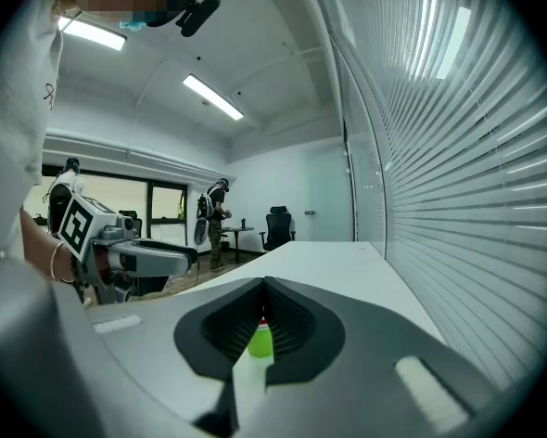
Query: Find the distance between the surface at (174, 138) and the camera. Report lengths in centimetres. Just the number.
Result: 246.1
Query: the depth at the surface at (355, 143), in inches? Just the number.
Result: 45.9
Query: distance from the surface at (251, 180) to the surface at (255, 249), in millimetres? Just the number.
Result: 1719
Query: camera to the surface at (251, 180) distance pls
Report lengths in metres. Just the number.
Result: 3.437
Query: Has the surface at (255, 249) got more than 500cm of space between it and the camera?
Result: no
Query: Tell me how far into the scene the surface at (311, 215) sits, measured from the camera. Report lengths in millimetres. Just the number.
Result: 2739
